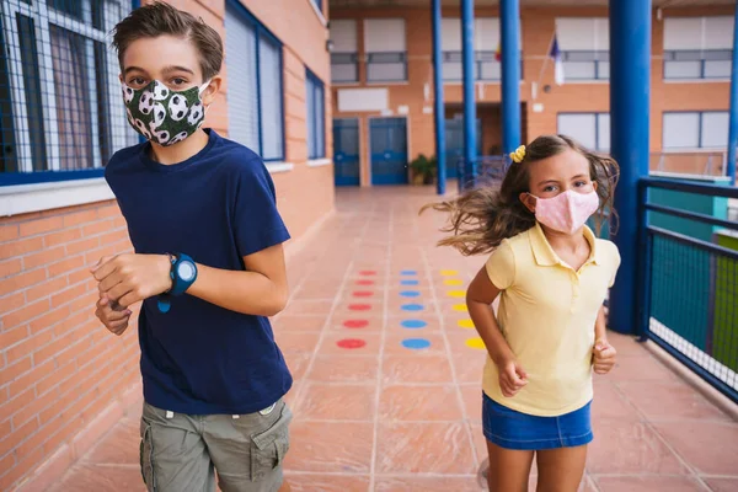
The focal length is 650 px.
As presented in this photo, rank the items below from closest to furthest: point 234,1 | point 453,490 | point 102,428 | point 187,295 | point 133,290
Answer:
point 133,290 < point 187,295 < point 453,490 < point 102,428 < point 234,1

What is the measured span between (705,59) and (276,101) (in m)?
19.2

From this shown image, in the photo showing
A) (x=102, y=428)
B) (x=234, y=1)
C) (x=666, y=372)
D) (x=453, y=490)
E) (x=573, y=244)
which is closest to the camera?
(x=573, y=244)

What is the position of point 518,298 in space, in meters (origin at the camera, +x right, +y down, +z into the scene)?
(0.40, 0.14, 1.72)

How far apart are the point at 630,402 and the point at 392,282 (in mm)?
3246

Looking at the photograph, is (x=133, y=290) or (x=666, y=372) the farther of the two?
(x=666, y=372)

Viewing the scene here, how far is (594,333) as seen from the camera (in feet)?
5.90

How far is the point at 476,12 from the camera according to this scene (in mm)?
21391

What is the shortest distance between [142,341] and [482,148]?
2332 cm

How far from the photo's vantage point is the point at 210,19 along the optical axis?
4.97 metres

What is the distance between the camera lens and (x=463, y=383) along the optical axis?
3.56 meters

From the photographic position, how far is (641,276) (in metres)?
4.21

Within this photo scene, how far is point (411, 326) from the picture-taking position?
15.5ft

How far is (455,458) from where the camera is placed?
2705 millimetres

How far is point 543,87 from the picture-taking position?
21.8 meters

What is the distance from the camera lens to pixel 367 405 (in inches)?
129

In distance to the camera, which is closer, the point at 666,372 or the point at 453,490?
the point at 453,490

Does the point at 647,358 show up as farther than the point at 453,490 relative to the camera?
Yes

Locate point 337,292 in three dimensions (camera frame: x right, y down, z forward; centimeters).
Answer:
(-28, 42, 585)

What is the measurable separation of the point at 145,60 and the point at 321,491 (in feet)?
5.81

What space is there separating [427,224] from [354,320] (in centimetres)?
623

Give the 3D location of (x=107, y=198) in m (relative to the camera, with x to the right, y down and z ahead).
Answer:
(-1.25, -0.23, 3.09)

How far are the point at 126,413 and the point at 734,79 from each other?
43.1 ft
